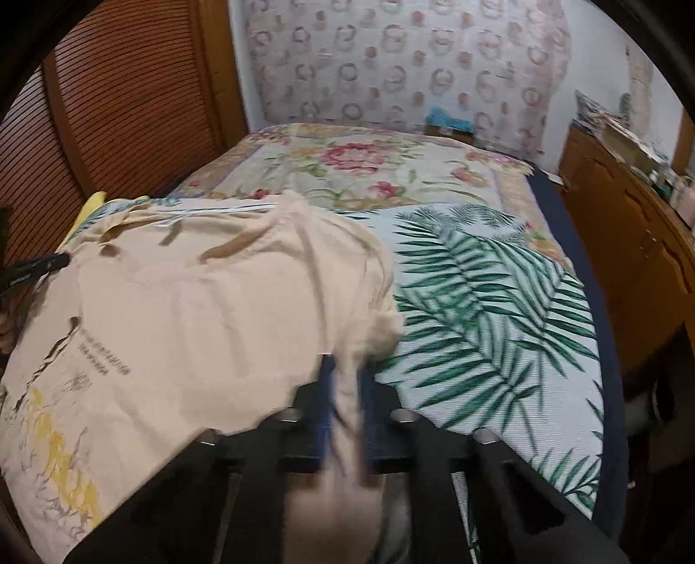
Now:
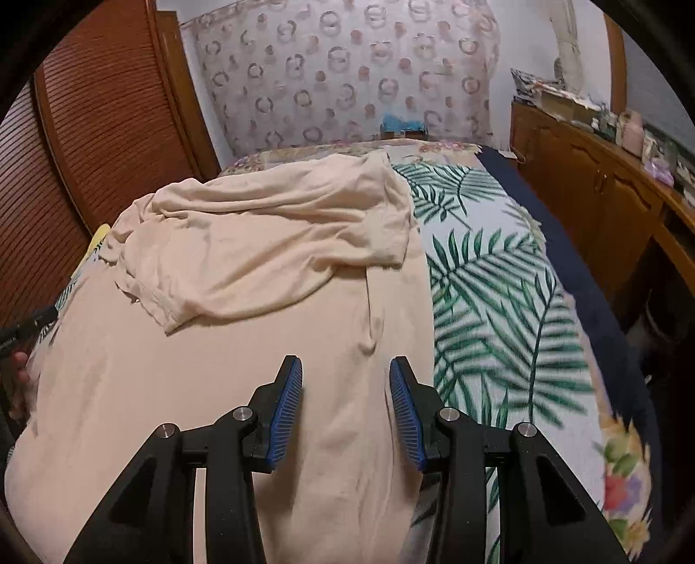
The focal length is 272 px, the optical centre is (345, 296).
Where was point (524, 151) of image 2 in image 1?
[571, 178]
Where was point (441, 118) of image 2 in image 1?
[493, 123]
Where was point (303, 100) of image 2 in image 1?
[348, 74]
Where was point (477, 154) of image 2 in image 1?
[527, 176]
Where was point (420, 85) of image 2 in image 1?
[477, 83]
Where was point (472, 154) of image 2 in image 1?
[522, 175]
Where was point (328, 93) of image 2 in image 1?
[376, 72]
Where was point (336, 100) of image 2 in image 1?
[384, 81]
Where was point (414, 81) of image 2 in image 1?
[471, 78]
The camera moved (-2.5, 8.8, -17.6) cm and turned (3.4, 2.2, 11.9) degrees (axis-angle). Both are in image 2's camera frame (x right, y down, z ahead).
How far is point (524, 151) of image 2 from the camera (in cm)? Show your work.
Match in image 1: (571, 178)
Lens distortion: too large to triangulate
Depth by eye ≈ 141.5 cm
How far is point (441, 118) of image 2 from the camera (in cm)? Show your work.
Match in image 1: (493, 123)
Lens distortion: too large to triangulate
Depth by eye ≈ 157.3 cm
